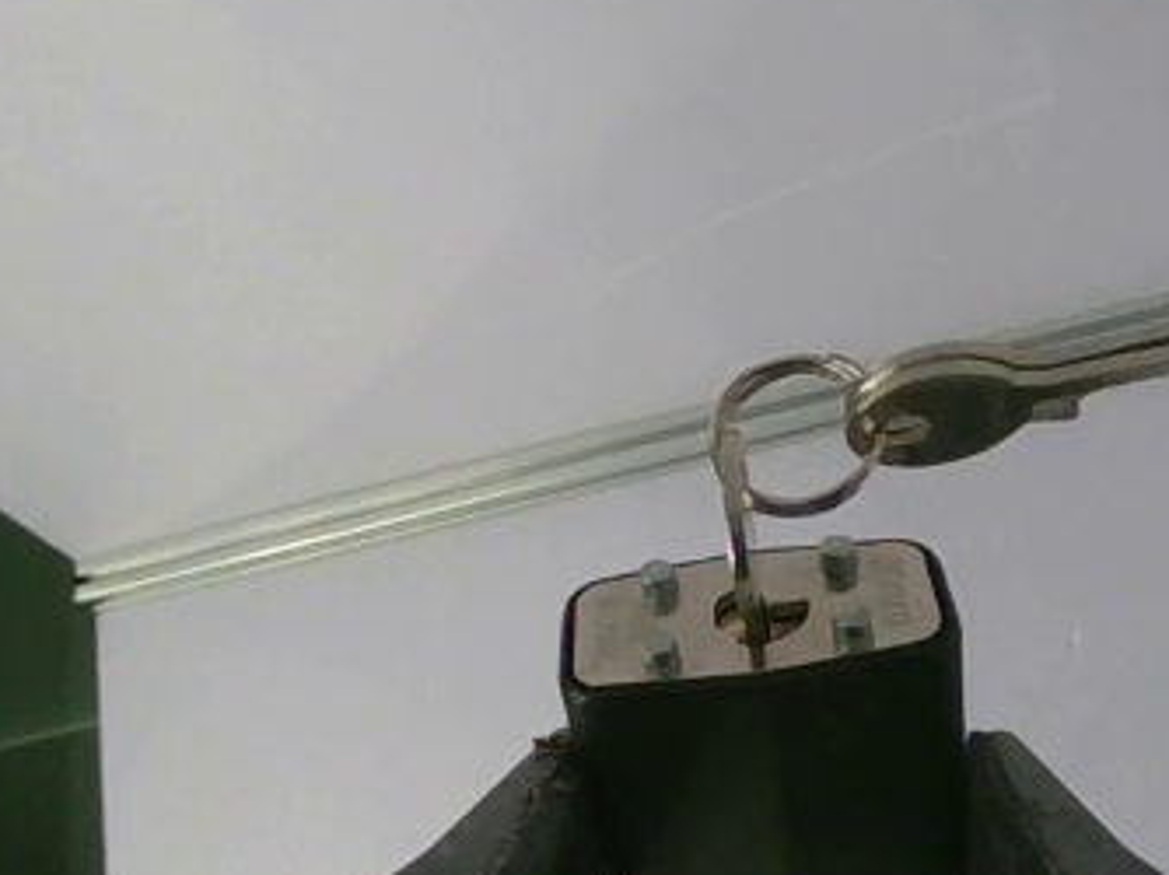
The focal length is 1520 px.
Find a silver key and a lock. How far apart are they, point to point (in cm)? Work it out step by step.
Silver key: at (918, 432), depth ≈ 13.0 cm
Lock: at (764, 754), depth ≈ 12.9 cm
Difference across the image ≈ 3.0 cm
Depth difference = 13.0 - 12.9 = 0.1 cm
Total distance = √(difference across the image² + depth difference²) = √(3.0² + 0.1²) = 3.0 cm
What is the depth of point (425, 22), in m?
0.680
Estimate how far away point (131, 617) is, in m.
1.057
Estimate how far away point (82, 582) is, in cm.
106.1
